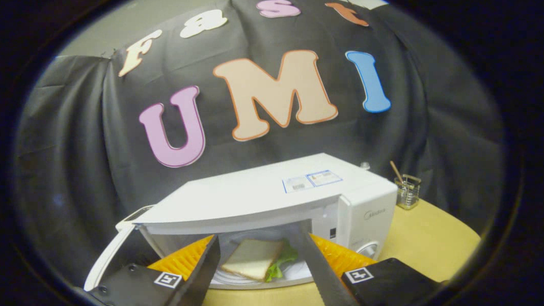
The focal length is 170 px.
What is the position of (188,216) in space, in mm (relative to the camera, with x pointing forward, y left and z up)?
(193, 117, -99)

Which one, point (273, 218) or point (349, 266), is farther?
point (273, 218)

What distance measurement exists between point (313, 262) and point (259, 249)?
25.5 centimetres

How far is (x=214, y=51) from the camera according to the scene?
47.5 centimetres

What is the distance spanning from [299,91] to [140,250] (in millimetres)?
615

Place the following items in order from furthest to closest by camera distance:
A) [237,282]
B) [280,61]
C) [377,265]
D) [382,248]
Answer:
[280,61] → [237,282] → [382,248] → [377,265]

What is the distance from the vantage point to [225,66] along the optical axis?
487mm

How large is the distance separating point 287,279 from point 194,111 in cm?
60.1

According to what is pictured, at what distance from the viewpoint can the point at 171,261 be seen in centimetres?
7.2

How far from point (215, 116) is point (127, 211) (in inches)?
26.22

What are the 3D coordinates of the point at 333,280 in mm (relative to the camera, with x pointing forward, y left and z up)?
(59, -37, -78)

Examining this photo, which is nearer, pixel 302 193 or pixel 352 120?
pixel 302 193

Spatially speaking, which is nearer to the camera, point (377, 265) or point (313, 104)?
point (377, 265)

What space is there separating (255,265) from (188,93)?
24.00 inches

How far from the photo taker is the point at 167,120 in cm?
49.5

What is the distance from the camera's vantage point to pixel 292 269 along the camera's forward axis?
25.3cm

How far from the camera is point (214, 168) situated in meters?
0.536

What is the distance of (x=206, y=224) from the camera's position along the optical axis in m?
0.182

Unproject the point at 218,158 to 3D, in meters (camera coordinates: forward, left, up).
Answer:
(0.532, 0.179, -0.020)

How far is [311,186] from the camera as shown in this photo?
236 mm

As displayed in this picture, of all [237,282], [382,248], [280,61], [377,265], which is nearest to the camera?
[377,265]

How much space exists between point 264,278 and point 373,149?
60.3 centimetres

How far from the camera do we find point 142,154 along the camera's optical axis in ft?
1.588
